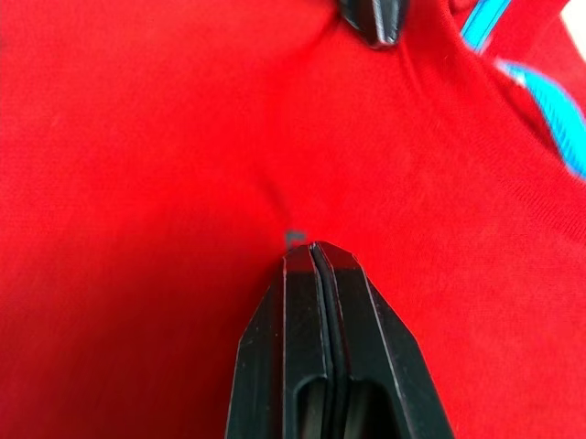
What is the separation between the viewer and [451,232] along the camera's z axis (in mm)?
105

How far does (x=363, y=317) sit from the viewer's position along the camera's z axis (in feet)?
0.21

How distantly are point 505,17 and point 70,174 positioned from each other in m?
0.14

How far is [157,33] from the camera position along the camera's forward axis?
0.334ft

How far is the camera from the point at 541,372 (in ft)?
0.32

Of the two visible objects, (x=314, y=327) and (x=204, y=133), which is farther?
(x=204, y=133)

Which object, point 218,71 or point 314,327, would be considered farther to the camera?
point 218,71

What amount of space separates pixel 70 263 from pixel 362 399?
0.07 m

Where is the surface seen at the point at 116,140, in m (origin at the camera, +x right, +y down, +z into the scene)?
(-0.046, -0.021, 0.094)

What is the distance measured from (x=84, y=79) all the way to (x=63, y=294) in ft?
0.19

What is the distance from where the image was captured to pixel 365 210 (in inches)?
4.10

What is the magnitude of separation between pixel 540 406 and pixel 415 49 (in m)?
0.11

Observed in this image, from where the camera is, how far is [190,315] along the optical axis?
86mm

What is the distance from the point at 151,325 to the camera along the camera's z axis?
0.274 ft

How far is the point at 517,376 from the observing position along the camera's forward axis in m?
0.10

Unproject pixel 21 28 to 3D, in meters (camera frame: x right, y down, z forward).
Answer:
(-0.072, -0.052, 0.096)

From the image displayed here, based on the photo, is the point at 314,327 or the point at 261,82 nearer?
the point at 314,327

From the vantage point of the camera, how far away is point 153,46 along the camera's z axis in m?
0.10

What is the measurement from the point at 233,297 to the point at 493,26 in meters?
0.12

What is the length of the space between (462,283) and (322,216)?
0.04 meters

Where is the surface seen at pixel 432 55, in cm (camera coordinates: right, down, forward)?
(4.5, -5.3, 11.4)
